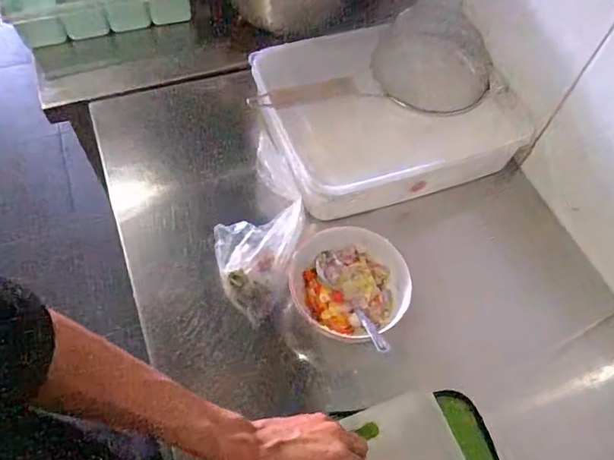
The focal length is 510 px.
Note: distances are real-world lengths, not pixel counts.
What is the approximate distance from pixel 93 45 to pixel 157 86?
143 mm

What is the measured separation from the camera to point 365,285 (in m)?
0.614

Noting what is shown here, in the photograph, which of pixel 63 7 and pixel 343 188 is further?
pixel 63 7

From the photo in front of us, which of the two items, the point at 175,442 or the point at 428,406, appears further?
the point at 428,406

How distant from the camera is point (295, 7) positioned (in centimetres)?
79.2

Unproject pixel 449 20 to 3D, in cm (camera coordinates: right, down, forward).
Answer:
(22.8, -33.6, 81.4)

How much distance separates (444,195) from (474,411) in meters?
0.392

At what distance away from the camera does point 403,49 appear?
0.778 meters

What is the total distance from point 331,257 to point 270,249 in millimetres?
77

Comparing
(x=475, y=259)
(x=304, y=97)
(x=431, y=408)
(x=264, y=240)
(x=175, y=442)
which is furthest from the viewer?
(x=475, y=259)

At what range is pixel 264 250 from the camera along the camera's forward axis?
633mm

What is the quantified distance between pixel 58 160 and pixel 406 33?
1374 mm

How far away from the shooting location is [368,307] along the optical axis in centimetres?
60.5

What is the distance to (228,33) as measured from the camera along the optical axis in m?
0.860

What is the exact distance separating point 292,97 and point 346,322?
0.318 meters

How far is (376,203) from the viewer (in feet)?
2.317

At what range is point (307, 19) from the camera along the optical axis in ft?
2.737

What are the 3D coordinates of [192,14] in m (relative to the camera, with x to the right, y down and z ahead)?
(-0.190, -0.359, 0.845)

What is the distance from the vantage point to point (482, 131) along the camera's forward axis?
2.306 ft

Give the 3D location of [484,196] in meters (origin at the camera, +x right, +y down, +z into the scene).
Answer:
(0.300, -0.057, 0.861)

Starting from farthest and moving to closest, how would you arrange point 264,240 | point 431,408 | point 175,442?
point 264,240 → point 431,408 → point 175,442

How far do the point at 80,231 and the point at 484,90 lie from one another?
4.679 ft

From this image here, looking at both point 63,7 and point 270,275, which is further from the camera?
point 63,7
